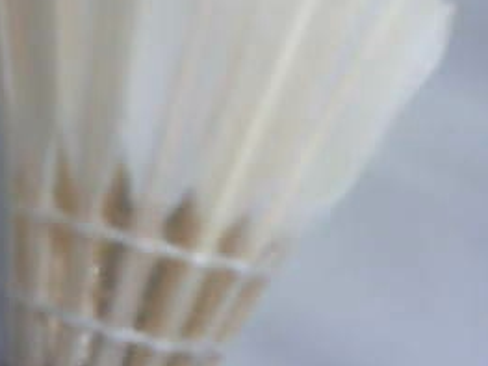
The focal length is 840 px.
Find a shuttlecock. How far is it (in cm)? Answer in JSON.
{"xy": [212, 60], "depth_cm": 9.2}
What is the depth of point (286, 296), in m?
0.13
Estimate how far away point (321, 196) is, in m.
0.10
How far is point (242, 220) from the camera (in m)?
0.10
